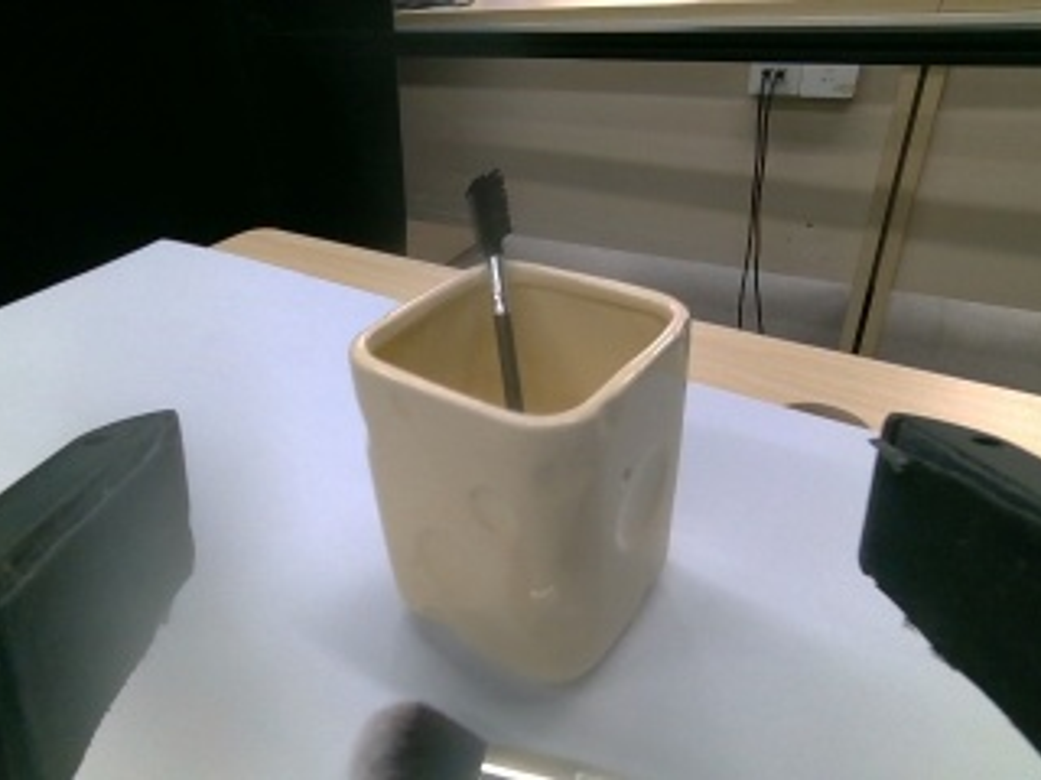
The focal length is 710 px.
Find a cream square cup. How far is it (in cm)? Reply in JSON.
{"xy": [522, 495], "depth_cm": 17.9}
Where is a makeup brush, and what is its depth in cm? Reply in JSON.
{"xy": [421, 745], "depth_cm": 19.0}
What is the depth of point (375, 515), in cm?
30.3
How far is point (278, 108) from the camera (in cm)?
135.7
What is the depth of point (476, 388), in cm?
26.0
